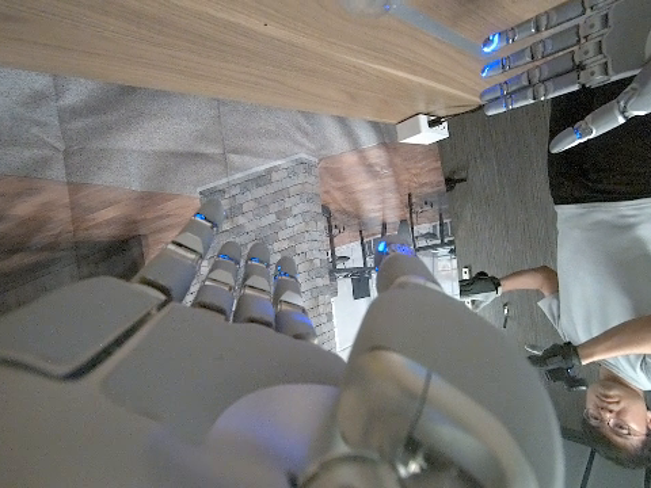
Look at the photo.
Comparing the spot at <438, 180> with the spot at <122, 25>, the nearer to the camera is the spot at <122, 25>.
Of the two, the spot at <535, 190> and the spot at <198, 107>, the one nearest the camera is the spot at <198, 107>.
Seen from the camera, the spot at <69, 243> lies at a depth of 14.8 inches.
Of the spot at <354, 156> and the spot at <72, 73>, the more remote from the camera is the spot at <354, 156>.
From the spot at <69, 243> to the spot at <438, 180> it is 39.4 inches.
